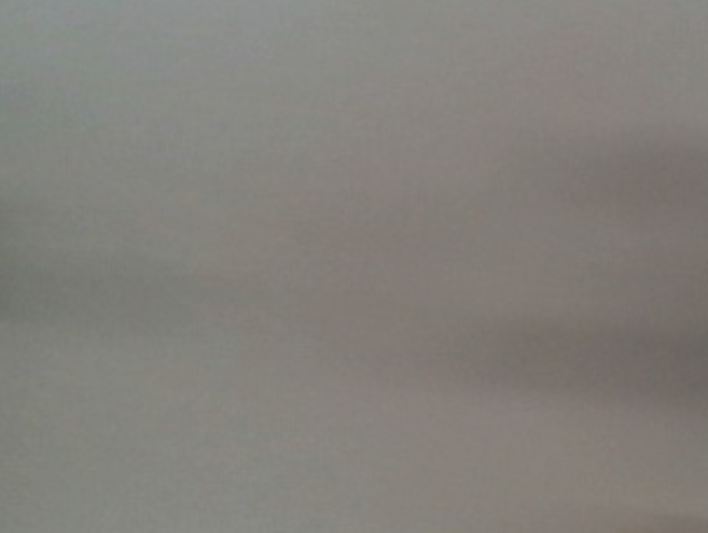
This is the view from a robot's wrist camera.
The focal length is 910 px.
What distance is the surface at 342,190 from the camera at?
42.9 centimeters
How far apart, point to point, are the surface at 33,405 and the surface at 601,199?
30.8 centimeters
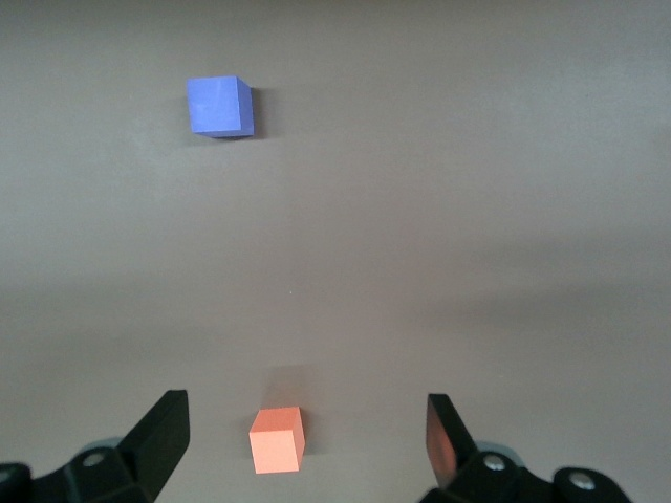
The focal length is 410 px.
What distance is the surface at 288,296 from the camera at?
56.6 centimeters
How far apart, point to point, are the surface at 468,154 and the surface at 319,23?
24.8 centimeters
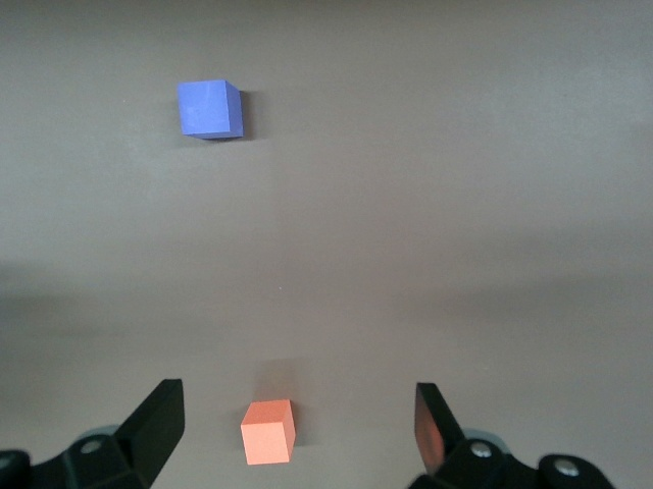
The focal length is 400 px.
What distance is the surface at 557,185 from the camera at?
52.2 centimeters
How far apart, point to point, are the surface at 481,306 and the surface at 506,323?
4.6 centimeters
